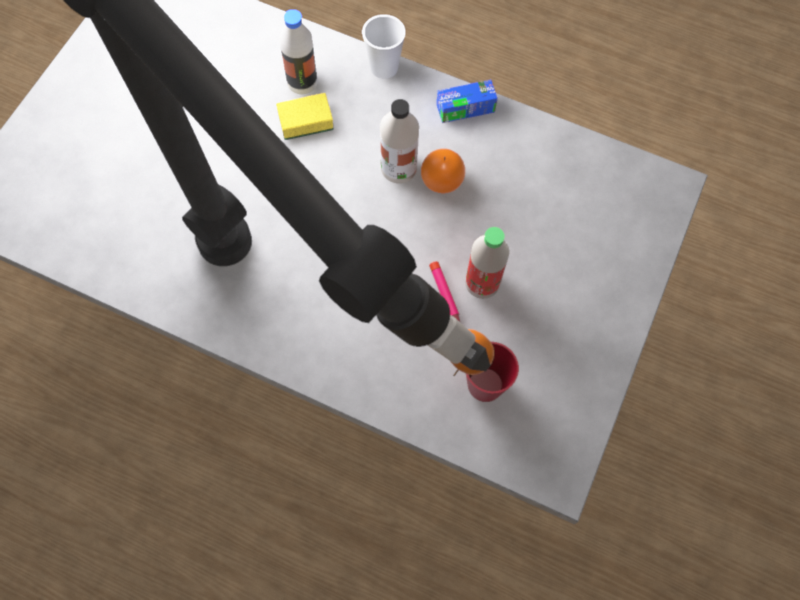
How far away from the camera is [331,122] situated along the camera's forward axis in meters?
1.553

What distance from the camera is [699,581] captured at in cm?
205.3

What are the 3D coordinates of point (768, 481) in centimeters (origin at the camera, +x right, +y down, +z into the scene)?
(92.5, 45.6, 214.6)

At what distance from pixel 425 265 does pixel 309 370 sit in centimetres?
27.1

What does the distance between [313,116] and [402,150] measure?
8.30 inches

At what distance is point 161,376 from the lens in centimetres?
222.9

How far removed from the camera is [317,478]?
213.4 cm

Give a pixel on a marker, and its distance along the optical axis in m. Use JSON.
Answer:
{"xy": [444, 288], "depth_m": 1.441}

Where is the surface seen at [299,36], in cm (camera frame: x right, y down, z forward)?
(-17.3, -45.5, 147.5)

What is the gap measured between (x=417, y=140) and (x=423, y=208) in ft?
0.429

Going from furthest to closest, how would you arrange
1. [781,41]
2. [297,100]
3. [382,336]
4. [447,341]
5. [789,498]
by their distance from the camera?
[781,41], [789,498], [297,100], [382,336], [447,341]

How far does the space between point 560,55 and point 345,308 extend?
1.960 metres

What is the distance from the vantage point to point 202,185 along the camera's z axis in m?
1.275

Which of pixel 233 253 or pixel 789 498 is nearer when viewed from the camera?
pixel 233 253

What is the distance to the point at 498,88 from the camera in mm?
2586

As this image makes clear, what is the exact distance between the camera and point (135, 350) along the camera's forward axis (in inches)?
88.77

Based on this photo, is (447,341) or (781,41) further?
(781,41)

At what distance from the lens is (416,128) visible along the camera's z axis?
141.9 cm
